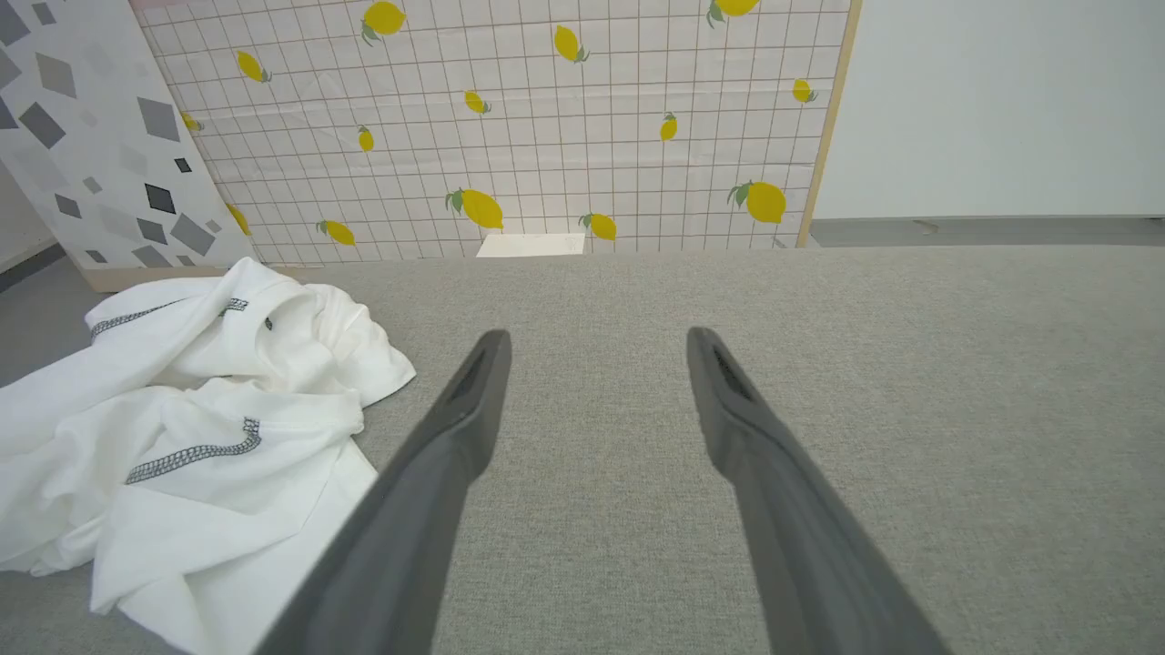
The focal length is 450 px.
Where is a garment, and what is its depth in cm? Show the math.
Position in the image: (187, 474)
Opposite edges: (111, 607), (260, 265)
Span in pixels = √((260 − 111)² + (607 − 265)²) = 373 px
Real span ≈ 18.9 cm
Distance = focal length × real span / span in pixels = 450 × 18.9 / 373 = 22.8 cm
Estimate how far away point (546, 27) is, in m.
0.753
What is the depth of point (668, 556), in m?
0.204
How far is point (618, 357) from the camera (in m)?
0.311
